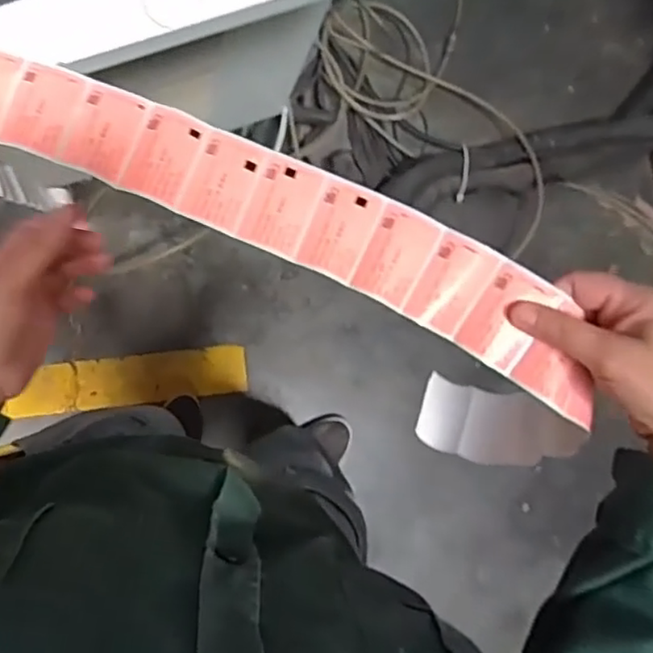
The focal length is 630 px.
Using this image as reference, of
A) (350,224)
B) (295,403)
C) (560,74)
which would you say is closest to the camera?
(350,224)

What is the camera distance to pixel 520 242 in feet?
4.71

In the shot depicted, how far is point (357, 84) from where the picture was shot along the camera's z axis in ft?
4.53

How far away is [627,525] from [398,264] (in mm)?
197

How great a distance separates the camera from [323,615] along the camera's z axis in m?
0.30

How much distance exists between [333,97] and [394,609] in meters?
1.21

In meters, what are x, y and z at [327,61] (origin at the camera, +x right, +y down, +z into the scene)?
(-0.002, -0.569, 1.325)

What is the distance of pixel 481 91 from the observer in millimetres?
1554

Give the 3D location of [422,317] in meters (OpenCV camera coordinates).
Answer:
(0.060, -0.008, 0.435)

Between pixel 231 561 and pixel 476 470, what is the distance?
116.5 cm

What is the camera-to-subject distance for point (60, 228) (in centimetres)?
37.1

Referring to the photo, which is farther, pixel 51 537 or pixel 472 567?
pixel 472 567

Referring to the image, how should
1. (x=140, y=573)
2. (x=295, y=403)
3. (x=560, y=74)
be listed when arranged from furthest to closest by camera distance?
(x=560, y=74), (x=295, y=403), (x=140, y=573)

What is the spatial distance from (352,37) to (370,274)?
110.5 cm

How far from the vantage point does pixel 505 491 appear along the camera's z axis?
1.44 m

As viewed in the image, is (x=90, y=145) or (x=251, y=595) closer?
(x=251, y=595)

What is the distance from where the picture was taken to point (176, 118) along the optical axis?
40.1 cm

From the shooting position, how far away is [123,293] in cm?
126.8

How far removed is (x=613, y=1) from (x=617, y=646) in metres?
1.66

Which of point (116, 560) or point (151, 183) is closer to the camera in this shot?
point (116, 560)

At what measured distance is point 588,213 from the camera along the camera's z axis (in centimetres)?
154.0

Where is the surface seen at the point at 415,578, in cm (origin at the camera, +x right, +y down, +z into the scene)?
(17.5, 52.6, 142.6)

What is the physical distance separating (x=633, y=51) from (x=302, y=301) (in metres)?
1.02
